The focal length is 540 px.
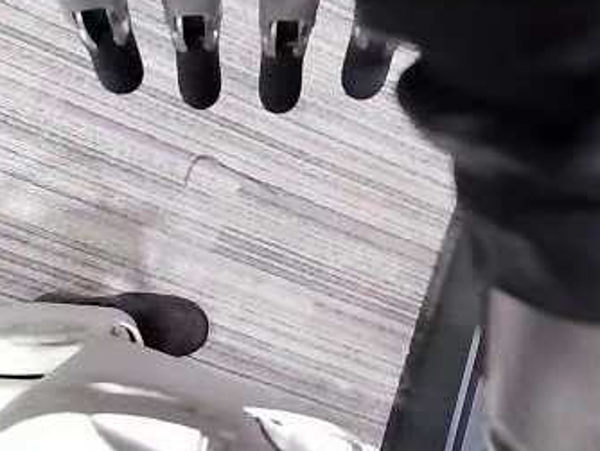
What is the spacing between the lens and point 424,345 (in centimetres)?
65.8

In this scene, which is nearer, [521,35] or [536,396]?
[521,35]

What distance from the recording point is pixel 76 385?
0.200m

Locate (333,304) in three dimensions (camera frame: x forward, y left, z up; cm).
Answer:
(64.0, -3.8, -9.2)

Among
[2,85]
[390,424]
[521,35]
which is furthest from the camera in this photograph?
[390,424]

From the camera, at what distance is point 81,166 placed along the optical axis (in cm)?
57.6

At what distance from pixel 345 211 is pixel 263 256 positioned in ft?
0.378

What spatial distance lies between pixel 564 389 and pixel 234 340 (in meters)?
0.544

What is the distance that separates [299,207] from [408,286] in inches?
6.48

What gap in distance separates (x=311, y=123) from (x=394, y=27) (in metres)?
0.600

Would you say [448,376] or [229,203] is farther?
[229,203]

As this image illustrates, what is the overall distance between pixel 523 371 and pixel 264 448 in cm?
9.0

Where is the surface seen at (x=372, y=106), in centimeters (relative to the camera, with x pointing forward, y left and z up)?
(68.3, -8.9, 14.7)

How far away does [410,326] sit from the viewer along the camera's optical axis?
0.664 metres

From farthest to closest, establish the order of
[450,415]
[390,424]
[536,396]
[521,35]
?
1. [390,424]
2. [450,415]
3. [536,396]
4. [521,35]

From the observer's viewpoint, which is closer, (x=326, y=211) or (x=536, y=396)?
(x=536, y=396)

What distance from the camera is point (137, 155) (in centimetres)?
59.4

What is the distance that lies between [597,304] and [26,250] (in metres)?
0.580

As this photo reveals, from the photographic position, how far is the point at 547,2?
5.5 centimetres

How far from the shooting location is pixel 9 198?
1.810ft

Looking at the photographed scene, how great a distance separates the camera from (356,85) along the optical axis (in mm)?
180

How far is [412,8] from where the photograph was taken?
0.063 m

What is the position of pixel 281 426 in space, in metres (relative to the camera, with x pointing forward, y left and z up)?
(0.188, 0.007, -0.069)
